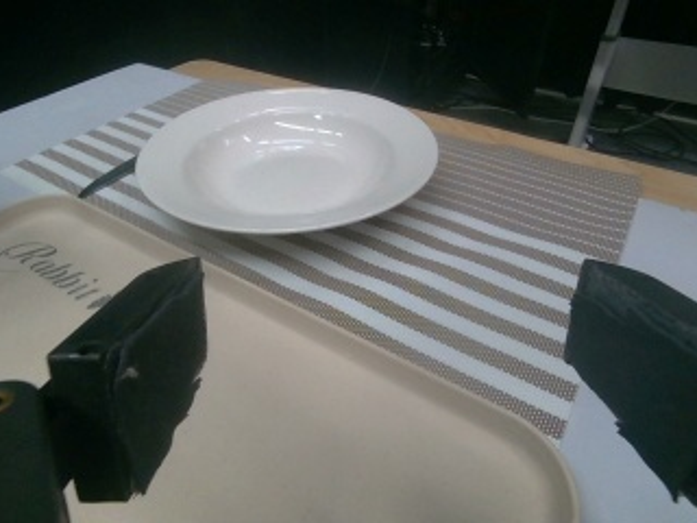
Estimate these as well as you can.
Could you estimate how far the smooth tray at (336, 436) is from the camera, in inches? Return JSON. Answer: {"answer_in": 8.1}
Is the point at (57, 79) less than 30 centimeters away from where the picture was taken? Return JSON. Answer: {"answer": false}
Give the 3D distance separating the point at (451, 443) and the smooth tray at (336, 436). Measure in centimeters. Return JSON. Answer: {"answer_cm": 5.0}
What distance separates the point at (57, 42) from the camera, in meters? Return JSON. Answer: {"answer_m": 0.621}
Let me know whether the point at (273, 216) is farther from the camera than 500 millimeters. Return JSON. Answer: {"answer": false}
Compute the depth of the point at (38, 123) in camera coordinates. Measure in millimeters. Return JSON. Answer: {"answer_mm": 456}
